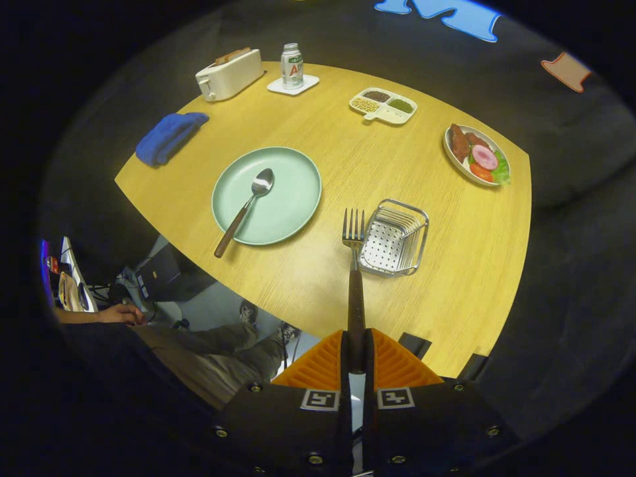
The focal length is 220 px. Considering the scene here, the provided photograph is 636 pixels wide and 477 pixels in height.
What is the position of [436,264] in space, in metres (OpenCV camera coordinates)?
(0.208, 0.051, 0.340)

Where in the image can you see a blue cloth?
(170,135)

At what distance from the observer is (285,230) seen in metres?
0.36

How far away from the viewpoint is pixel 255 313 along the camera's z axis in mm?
1107

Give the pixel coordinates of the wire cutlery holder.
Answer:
(396, 238)

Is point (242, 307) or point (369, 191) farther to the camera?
point (242, 307)

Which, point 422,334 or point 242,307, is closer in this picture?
point 422,334

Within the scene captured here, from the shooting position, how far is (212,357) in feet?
1.37

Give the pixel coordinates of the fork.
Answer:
(354, 265)

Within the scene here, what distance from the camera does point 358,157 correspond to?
1.365ft

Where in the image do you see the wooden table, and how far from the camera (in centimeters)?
[334,165], 41.2 centimeters

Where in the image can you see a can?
[292, 64]

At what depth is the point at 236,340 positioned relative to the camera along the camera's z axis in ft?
2.59

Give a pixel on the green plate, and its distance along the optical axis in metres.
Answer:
(292,199), 0.388 metres

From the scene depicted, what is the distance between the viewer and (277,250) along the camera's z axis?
36.8 cm

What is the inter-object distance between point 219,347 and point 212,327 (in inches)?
23.95

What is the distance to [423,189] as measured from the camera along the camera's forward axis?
38.8cm

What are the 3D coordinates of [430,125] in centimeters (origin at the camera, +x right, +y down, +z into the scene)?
(28.2, -35.3, 44.6)

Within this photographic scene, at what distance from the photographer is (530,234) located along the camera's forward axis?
0.36m

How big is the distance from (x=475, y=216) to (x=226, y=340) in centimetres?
93.3

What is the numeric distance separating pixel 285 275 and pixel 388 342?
0.26m

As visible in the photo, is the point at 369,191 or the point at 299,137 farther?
the point at 299,137

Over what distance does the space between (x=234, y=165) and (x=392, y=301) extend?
409 mm
